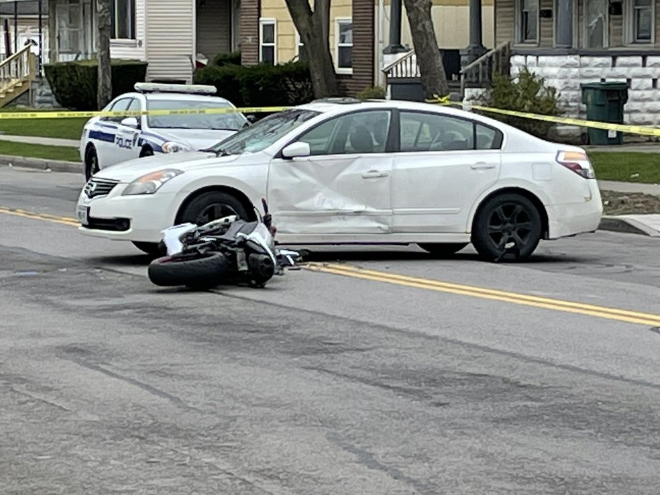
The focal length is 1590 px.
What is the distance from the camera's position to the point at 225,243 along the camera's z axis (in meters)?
12.7

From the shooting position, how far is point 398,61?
37964 millimetres

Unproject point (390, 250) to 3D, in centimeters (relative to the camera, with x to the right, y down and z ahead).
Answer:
(61, 3, 1621)

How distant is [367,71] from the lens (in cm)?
4172

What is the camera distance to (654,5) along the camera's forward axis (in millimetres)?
33918

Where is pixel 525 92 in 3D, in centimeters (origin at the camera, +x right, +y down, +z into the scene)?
(387, -306, 3128)

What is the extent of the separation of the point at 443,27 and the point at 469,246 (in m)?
25.0

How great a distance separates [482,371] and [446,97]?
16631 millimetres

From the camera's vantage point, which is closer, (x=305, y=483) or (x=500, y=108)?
(x=305, y=483)

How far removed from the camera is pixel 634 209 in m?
20.6

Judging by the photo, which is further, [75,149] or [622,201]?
[75,149]

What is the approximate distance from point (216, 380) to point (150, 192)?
530 cm

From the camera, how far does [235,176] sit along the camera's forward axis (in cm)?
1439

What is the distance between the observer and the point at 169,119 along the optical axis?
22.6 meters

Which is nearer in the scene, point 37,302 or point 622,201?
point 37,302

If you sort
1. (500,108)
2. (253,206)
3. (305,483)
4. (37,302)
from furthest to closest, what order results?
1. (500,108)
2. (253,206)
3. (37,302)
4. (305,483)

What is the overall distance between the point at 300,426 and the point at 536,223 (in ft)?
25.0

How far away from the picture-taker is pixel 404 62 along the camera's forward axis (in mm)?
38243

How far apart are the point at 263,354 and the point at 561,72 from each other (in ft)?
79.4

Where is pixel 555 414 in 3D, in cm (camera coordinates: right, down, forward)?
(117, 87, 821)

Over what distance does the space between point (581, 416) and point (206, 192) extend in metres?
6.79

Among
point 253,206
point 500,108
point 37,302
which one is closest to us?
point 37,302

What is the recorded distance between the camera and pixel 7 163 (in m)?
32.2
